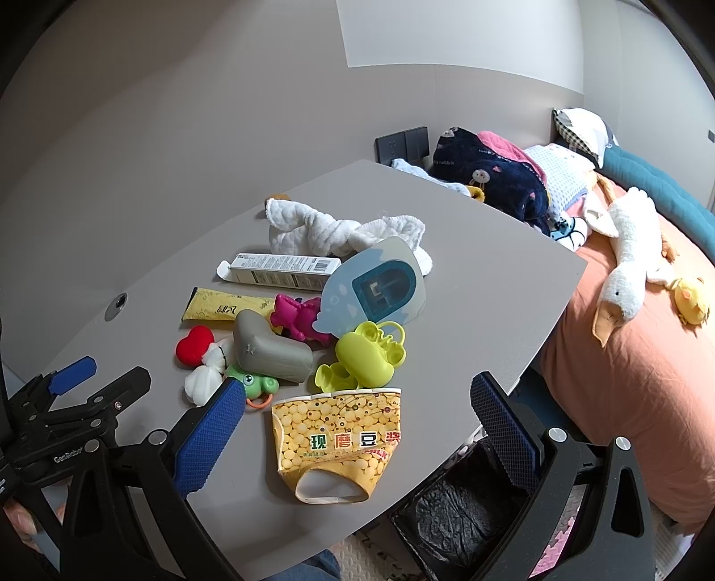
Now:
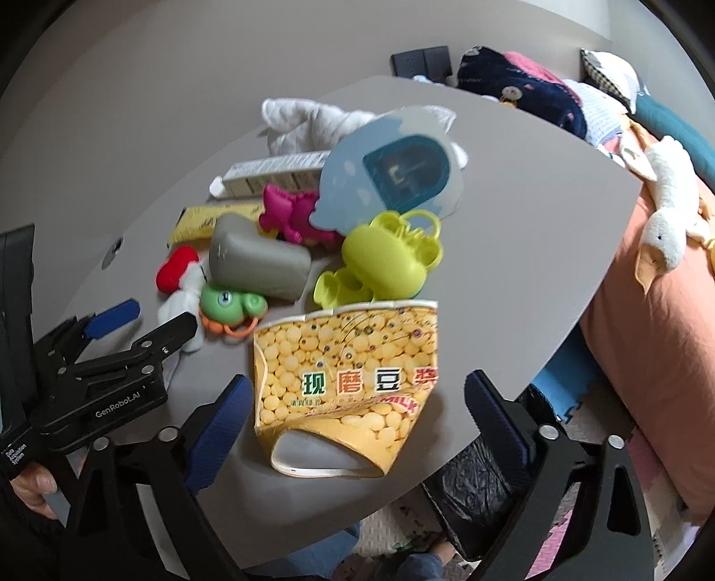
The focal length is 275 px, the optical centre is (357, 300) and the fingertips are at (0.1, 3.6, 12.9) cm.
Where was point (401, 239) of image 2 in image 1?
[377, 343]
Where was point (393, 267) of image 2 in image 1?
[371, 365]
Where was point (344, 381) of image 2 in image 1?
[339, 440]
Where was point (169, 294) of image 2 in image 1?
[193, 367]
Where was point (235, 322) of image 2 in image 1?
[255, 396]
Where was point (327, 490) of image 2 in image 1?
[326, 513]
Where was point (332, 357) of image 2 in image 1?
[331, 425]
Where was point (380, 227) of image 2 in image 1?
[362, 334]
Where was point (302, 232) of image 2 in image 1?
[306, 333]
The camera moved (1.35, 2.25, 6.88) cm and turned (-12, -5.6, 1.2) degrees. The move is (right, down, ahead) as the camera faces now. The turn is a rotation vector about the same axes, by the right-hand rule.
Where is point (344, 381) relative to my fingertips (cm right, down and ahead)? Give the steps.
Same point in image 1: (339, 440)
Lens distortion: small
Without the rotation = (339, 440) rotated by (12, 5.6, -1.2) degrees = (368, 373)
Disparity in x = 368 - 344 = 24 px
Pixels from centre = 368 - 357 = 11 px
Depth = (focal length * move right - pixels from centre * move ahead) / disparity = (275 * 1.35 - 11 * 6.88) / 24 = (371.25 - 75.68) / 24 = 295.57 / 24 = 12.3 cm
Right of the camera = (x - centre x) * depth / focal length = (344 - 357) * 12.3 / 275 = -0.6 cm
Down from the camera = (y - centre y) * depth / focal length = (381 - 300) * 12.3 / 275 = 3.6 cm
From the fingertips = (right, down, depth) - fingertips = (-0.6, 3.6, 12.3) - (0.1, 3.6, 12.9) = (-0.7, 0.0, -0.6) cm
Between the fingers? yes
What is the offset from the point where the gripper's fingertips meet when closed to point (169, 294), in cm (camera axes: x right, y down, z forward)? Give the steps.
Same point in image 1: (193, 367)
Lens distortion: noticeable, but triangulation still works here
Without the rotation = (193, 367) rotated by (12, 5.6, -1.2) degrees = (232, 309)
Disparity in x = 232 - 169 = 63 px
Pixels from centre = 232 - 357 = -125 px
Depth = (focal length * move right - pixels from centre * move ahead) / disparity = (275 * 1.35 - (-125) * 6.88) / 63 = (371.25 - (-860)) / 63 = 1231.25 / 63 = 19.5 cm
Right of the camera ≈ -16.0 cm
Down from the camera ≈ -0.5 cm
From the fingertips = (right, down, depth) - fingertips = (-16.0, -0.5, 19.5) - (0.1, 3.6, 12.9) = (-16.1, -4.1, 6.6) cm
Between the fingers? no
